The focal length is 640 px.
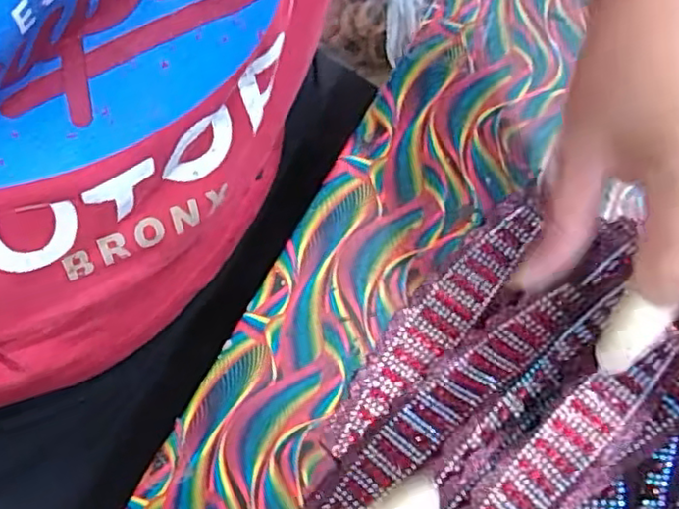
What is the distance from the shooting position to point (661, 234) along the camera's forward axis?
0.251 meters

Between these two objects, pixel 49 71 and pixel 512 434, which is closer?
pixel 49 71

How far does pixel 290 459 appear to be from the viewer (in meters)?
0.281

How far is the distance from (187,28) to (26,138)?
0.064m

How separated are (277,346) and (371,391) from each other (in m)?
0.048

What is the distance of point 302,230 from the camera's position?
32.3 centimetres

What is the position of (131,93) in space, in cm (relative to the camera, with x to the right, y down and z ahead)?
(-7.0, -5.3, 21.3)

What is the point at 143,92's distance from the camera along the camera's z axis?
215mm

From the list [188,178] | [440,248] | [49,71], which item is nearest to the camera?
[49,71]

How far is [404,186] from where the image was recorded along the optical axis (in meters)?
0.343

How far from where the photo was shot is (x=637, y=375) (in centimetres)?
29.3

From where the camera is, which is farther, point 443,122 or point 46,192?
point 443,122

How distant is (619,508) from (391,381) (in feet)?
0.345

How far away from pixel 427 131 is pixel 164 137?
16.9cm

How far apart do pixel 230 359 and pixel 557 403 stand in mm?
144

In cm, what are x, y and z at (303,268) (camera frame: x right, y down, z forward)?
(-1.9, 0.8, 31.6)

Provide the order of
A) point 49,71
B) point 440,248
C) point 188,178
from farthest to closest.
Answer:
point 440,248
point 188,178
point 49,71

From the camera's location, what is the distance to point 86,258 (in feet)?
0.845

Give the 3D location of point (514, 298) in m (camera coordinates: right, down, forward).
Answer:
(0.080, 0.022, 0.317)

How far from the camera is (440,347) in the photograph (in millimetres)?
309

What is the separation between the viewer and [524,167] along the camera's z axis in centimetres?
35.6

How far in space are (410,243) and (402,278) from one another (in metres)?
0.018

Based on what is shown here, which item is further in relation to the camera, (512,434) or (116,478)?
(116,478)
